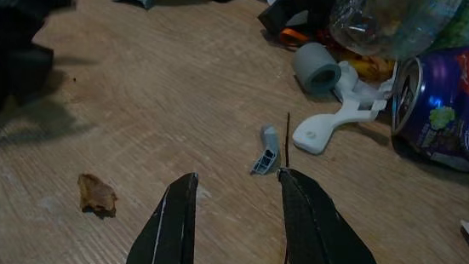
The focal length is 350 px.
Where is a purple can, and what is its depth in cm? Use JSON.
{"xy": [439, 84], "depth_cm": 20.4}
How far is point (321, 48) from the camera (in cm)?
29.4
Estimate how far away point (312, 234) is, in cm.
7.8
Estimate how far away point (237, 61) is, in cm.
33.3
